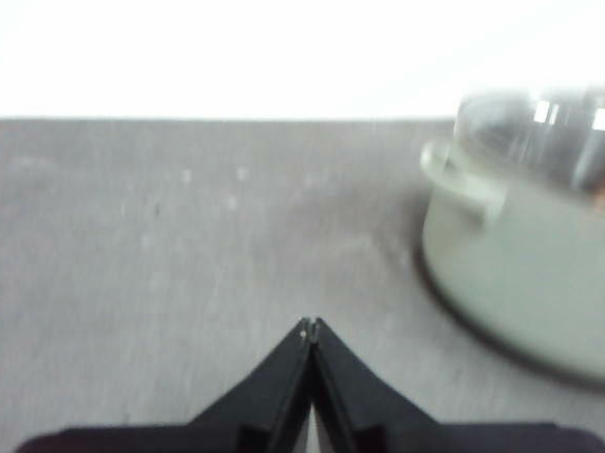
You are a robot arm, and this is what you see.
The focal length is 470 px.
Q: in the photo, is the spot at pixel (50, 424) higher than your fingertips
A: no
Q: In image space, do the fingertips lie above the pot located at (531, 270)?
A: no
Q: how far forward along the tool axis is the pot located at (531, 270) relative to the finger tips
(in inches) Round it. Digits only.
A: 6
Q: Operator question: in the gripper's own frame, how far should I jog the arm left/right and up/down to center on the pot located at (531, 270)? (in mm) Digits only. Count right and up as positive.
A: (141, -52)
